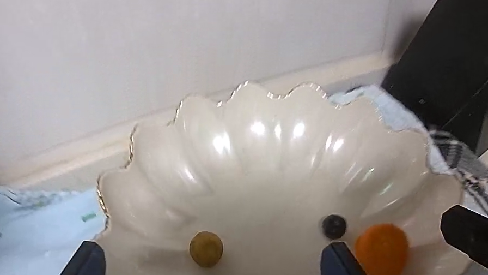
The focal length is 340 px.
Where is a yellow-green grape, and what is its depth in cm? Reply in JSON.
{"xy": [206, 247], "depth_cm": 24.6}
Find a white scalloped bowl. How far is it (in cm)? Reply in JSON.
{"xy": [251, 168], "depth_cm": 32.5}
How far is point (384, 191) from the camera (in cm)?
27.6
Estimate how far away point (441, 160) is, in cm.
32.3
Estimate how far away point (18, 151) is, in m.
0.282
